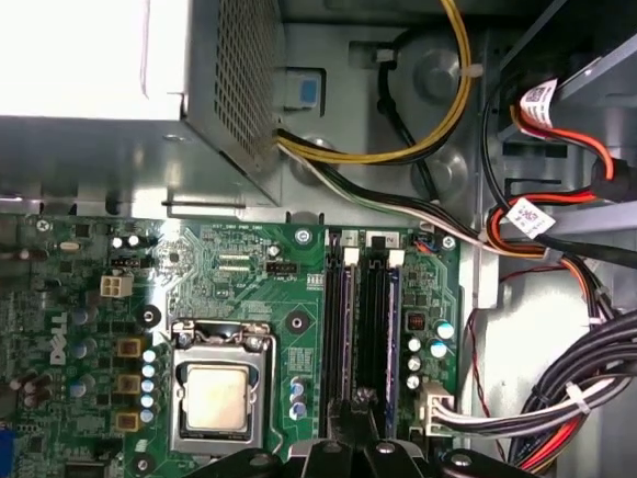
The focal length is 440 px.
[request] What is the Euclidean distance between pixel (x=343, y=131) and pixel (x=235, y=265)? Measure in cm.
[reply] 9.0
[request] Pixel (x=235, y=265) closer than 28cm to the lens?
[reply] Yes
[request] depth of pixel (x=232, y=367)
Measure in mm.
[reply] 211
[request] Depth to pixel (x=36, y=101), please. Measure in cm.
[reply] 7.9
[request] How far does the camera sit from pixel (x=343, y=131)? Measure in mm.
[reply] 230
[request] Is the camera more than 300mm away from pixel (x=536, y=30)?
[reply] No
